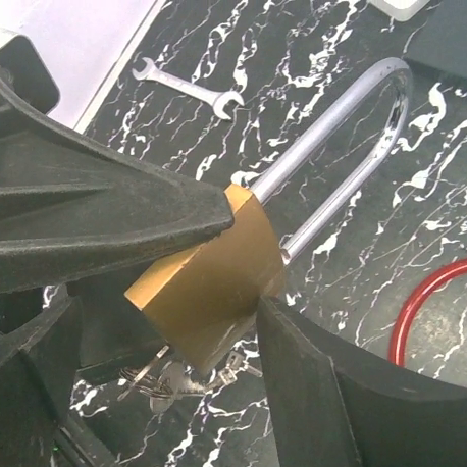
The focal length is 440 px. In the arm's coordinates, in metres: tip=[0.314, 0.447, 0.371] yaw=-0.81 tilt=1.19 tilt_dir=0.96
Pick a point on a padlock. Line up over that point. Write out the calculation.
Padlock: pixel (211, 280)
Where the gripper would land: (151, 301)
Gap right in the picture ≈ 0.028 m
Gap up in the picture ≈ 0.001 m
Picture right, in the arm's axes = (cos(yaw), sin(yaw)) = (cos(-0.81), sin(-0.81)) = (0.689, -0.724)
Picture up, in the arm's axes = (-sin(yaw), cos(yaw)) = (0.724, 0.689)
Move = gap right × picture right + gap up × picture up = 0.028 × (0.689, -0.724) + 0.001 × (0.724, 0.689) = (0.020, -0.020) m
Goal = tip + move = (0.314, 0.447) + (0.020, -0.020) = (0.334, 0.427) m
Length of the move = √(0.020² + (-0.020)²) = 0.028 m
Lined up to begin with (within 0.02 m)? 0.028 ≥ 0.02, so no
